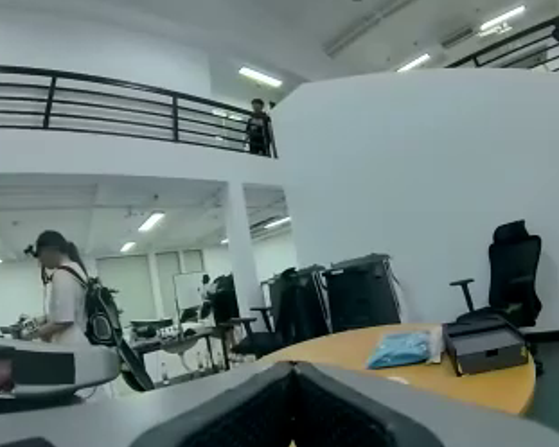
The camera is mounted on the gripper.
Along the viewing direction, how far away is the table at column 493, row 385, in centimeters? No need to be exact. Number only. 46
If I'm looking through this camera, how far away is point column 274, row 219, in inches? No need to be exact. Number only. 243
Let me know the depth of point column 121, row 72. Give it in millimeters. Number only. 2969
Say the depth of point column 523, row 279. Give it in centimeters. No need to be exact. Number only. 138
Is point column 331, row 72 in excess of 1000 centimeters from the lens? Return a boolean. false
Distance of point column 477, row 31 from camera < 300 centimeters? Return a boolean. false
